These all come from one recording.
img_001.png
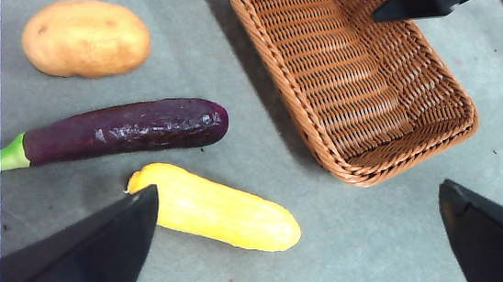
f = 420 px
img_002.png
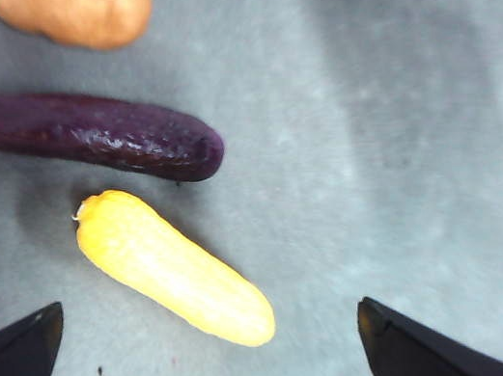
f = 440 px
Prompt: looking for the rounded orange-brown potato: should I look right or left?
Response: left

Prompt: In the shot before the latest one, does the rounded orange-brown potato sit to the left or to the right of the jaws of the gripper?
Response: left

